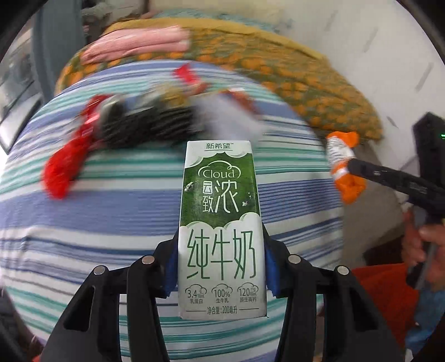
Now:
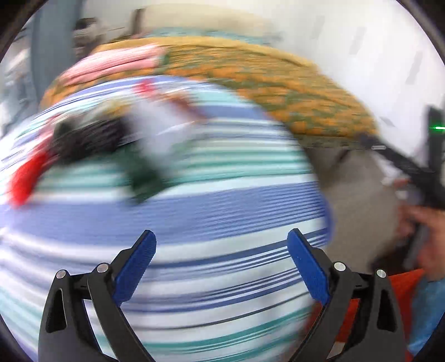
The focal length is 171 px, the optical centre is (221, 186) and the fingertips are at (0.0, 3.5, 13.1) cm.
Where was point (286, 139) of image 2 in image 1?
[317, 140]
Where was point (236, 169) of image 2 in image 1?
[288, 164]
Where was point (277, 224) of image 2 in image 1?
[317, 209]
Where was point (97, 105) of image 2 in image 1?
[148, 89]
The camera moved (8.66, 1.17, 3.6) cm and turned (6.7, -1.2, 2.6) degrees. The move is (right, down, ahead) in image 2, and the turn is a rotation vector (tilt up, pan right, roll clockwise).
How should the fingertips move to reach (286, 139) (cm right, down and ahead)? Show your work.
Same point in image 1: (317, 140)
Lens distortion: too large to triangulate
Depth ≈ 27.5 cm
Right of the camera ≈ 11.2 cm
Down from the camera ≈ -8.2 cm
Offset = (right, down, depth) − fingertips = (11.2, -8.2, 27.5) − (0.0, 3.5, 13.1) = (11.2, -11.7, 14.4) cm
Is that point where the fingertips would close? no
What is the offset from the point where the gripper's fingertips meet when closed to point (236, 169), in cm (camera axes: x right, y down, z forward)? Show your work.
Same point in image 1: (288, 164)
Lens distortion: too large to triangulate
Depth ≈ 20.6 cm
Right of the camera = (x − centre x) × depth ÷ focal length = (236 − 221) × 20.6 ÷ 171 = 1.8 cm
Down from the camera = (y − centre y) × depth ÷ focal length = (169 − 186) × 20.6 ÷ 171 = -2.0 cm
Offset = (right, down, depth) − fingertips = (1.8, -2.0, 20.6) − (0.0, 3.5, 13.1) = (1.8, -5.5, 7.5) cm
Is that point where the fingertips would close? no
